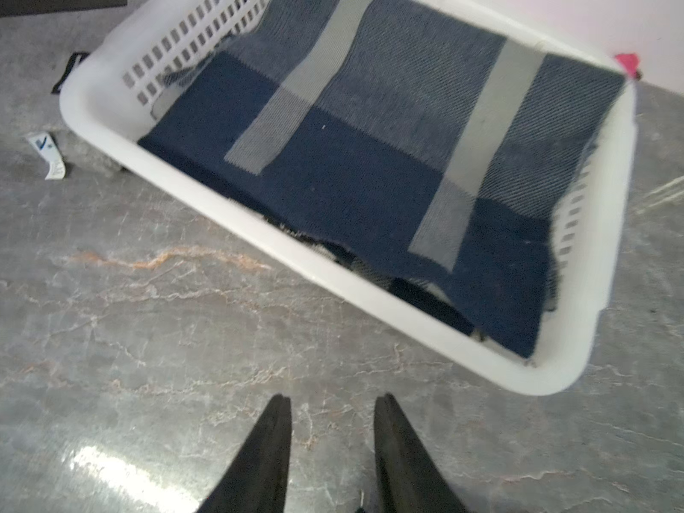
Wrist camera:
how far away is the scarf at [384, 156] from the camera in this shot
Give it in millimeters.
223 millimeters

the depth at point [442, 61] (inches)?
9.4 inches

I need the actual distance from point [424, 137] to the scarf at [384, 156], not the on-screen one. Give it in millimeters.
39 millimeters

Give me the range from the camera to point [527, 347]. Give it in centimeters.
16.1 centimeters

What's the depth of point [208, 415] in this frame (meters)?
0.217 meters

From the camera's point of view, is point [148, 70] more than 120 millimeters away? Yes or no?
Yes

